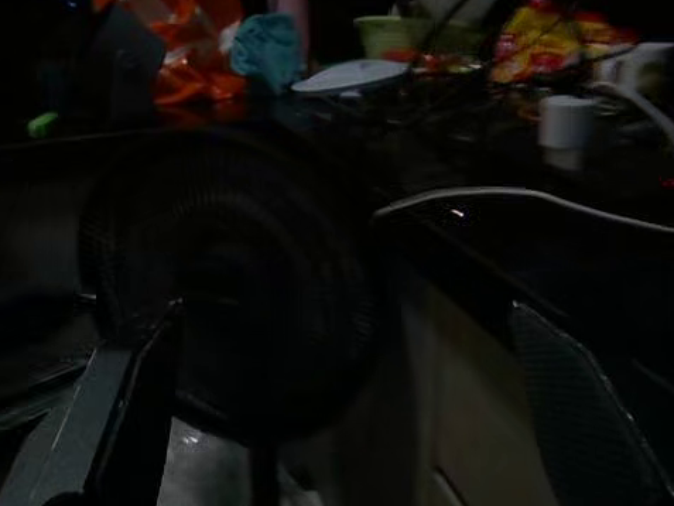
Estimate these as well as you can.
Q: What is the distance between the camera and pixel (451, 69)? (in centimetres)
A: I'd say 105.1 centimetres.
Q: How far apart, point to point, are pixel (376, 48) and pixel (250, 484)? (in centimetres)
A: Straight line: 82.0 centimetres.
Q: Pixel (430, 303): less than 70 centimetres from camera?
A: yes
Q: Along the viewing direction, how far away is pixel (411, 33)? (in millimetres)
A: It's about 1069 millimetres away.
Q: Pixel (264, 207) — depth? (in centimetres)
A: It's roughly 49.8 centimetres from the lens.
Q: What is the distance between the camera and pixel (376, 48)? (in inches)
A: I'd estimate 44.3 inches.
